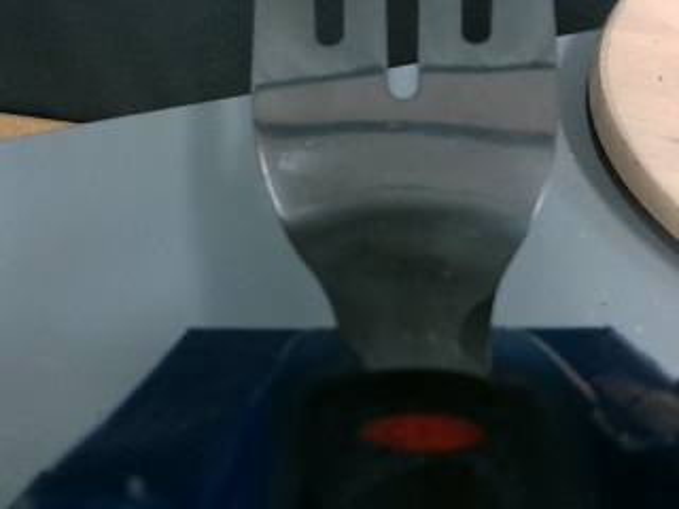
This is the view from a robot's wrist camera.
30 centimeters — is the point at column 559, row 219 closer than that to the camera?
yes

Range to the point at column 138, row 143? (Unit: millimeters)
155

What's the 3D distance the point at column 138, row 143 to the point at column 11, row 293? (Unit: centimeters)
4.4

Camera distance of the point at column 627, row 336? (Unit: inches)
5.6

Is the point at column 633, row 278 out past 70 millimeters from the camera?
yes

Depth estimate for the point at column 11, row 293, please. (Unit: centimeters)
13.8

